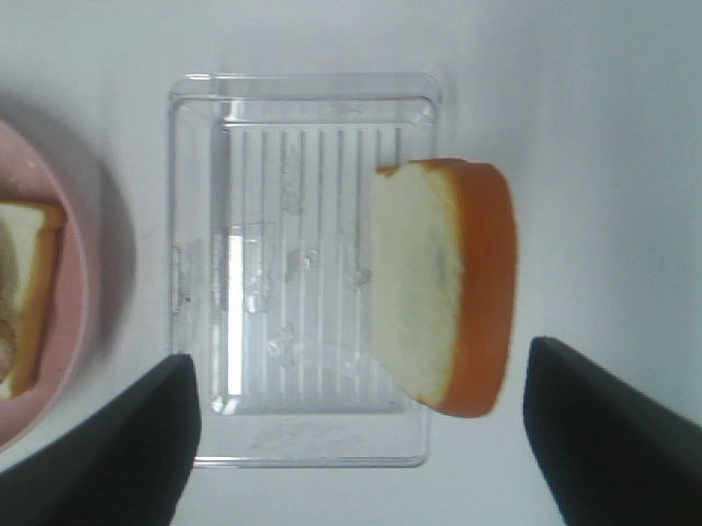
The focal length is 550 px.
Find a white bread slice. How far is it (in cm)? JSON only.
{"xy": [30, 225], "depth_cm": 30.0}
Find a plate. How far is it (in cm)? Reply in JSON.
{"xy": [27, 178], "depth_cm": 31.3}
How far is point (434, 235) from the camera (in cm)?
19.8
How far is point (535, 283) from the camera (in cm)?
32.2
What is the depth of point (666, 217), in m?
0.318
